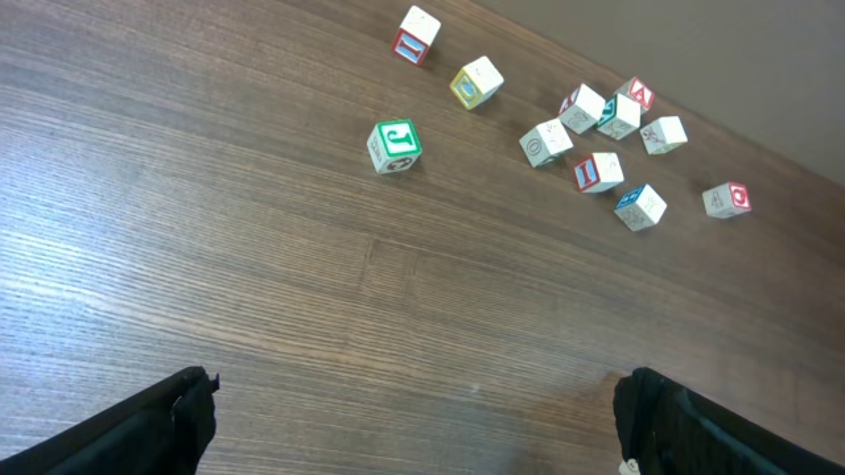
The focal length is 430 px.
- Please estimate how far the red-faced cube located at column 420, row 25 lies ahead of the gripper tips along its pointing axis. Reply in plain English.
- Around 337 millimeters forward.
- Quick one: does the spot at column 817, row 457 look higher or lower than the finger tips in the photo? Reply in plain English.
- The spot at column 817, row 457 is lower in the photo.
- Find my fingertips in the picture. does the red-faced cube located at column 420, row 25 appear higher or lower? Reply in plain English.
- The red-faced cube located at column 420, row 25 is higher in the picture.
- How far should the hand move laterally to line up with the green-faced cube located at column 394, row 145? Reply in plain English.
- Something like 22 millimeters left.
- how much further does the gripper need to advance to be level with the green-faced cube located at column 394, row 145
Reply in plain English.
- 250 millimeters more.
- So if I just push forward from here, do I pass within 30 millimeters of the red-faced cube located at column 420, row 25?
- No
